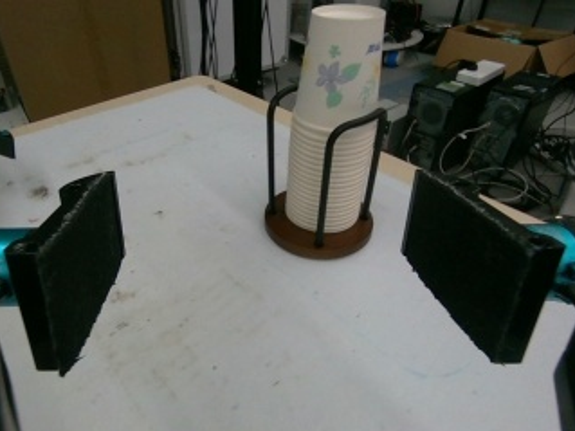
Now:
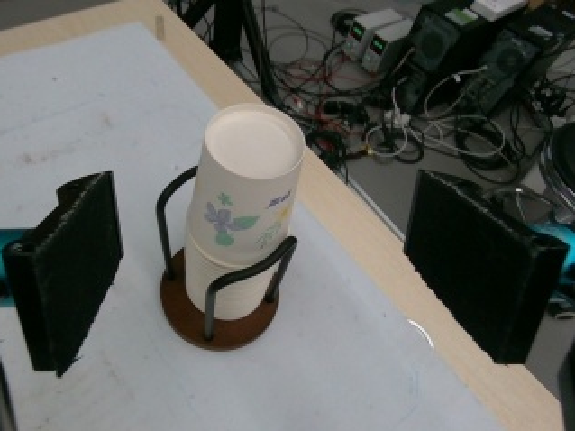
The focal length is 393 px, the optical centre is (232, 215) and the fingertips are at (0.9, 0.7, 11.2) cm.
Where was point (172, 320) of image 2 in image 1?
[281, 242]
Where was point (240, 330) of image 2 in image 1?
[343, 241]
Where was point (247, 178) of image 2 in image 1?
[351, 21]
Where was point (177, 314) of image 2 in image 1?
[285, 233]
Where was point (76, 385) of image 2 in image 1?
[207, 293]
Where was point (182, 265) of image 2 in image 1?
[283, 201]
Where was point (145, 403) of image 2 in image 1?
[273, 300]
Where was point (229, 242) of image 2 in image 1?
[338, 100]
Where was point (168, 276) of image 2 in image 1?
[271, 212]
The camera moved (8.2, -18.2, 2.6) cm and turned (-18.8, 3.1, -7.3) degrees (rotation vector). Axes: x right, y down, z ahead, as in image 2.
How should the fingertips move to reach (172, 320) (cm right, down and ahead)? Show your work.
Same point in image 1: (281, 242)
Lens distortion: small
Corrected for the turn = (281, 242) rotated by (18.8, -3.1, 7.3) degrees = (265, 116)
Shift in y = 116 - 320 = -204 px
Pixels from centre = 116 - 215 = -99 px
Depth = (focal length * move down - pixels from centre * move ahead) / shift = (393 * (-18.2) - (-99) * 2.6) / (-204) = (-7152.6 - (-257.4)) / (-204) = -6895.2 / (-204) = 33.8 cm
Right of the camera = (x - centre x) * depth / focal length = (172 - 232) * 33.8 / 393 = -5.2 cm
Down from the camera = (y - centre y) * depth / focal length = (320 - 215) * 33.8 / 393 = 9.0 cm
Offset = (right, down, depth) - fingertips = (-5.2, 9.0, 33.8) - (0.9, 0.7, 11.2) = (-6.1, 8.3, 22.6) cm
Is that point where the fingertips would close? no
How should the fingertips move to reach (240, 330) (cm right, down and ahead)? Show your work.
Same point in image 1: (343, 241)
Lens distortion: small
Corrected for the turn = (343, 241) rotated by (18.8, -3.1, 7.3) degrees = (327, 124)
Shift in y = 124 - 330 = -206 px
Pixels from centre = 124 - 215 = -91 px
Depth = (focal length * move down - pixels from centre * move ahead) / shift = (393 * (-18.2) - (-91) * 2.6) / (-206) = (-7152.6 - (-236.6)) / (-206) = -6916 / (-206) = 33.6 cm
Right of the camera = (x - centre x) * depth / focal length = (240 - 232) * 33.6 / 393 = 0.7 cm
Down from the camera = (y - centre y) * depth / focal length = (330 - 215) * 33.6 / 393 = 9.8 cm
Offset = (right, down, depth) - fingertips = (0.7, 9.8, 33.6) - (0.9, 0.7, 11.2) = (-0.2, 9.1, 22.4) cm
Is that point where the fingertips would close? no
